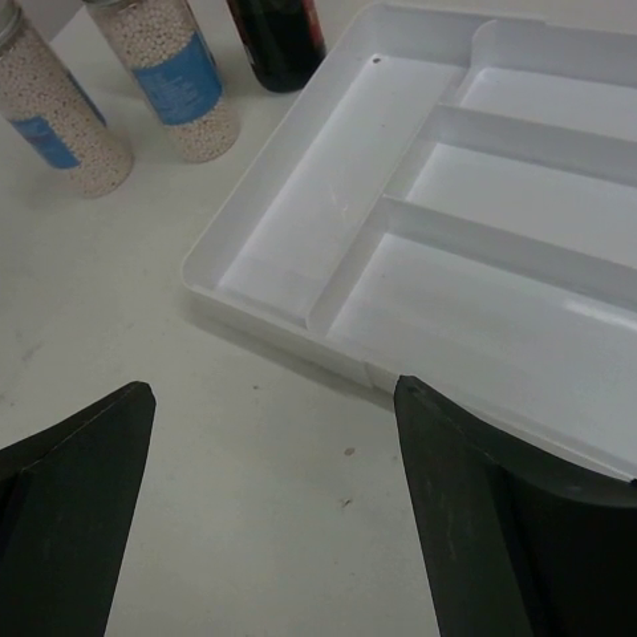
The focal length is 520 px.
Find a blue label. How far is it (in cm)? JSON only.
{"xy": [183, 86], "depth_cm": 36.7}
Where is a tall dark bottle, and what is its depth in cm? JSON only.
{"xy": [280, 29], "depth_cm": 38.8}
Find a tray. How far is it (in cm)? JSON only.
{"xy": [362, 238], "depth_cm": 31.0}
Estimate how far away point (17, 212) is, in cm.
46.5
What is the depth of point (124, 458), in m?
0.122
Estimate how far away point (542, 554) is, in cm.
6.4
